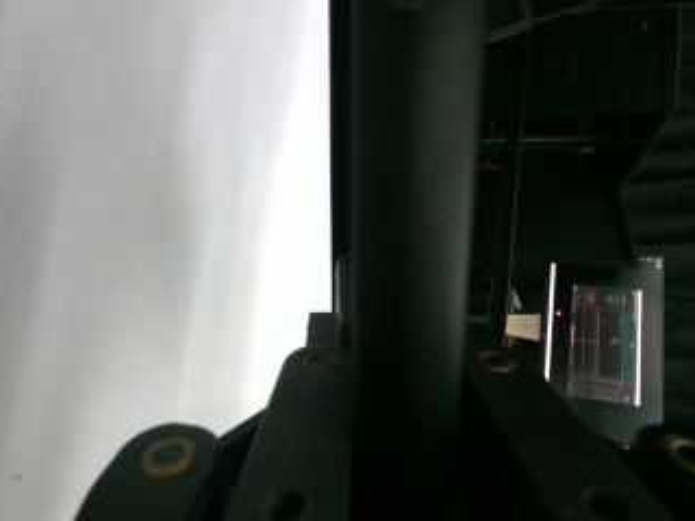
(1) Please tell me the depth of point x=29, y=218 as seen from the camera. A rough figure will do.
Solution: 5 inches.
(2) whether point x=368, y=315 is farther from the viewer than point x=190, y=211
Solution: No.
(3) How much distance separates the camera from point x=472, y=398? A rough figure will do.
Solution: 3 inches.
(4) Next: point x=674, y=367 or point x=405, y=59, which is closer to the camera?
Solution: Point x=405, y=59.
(5) So how far away from us is point x=209, y=40 in this picture? A rough figure will do.
Solution: 7 inches.
(6) Could you tell me how far apart point x=209, y=40 and point x=190, y=211 really are? A rough figure will do.
Solution: 3 inches.
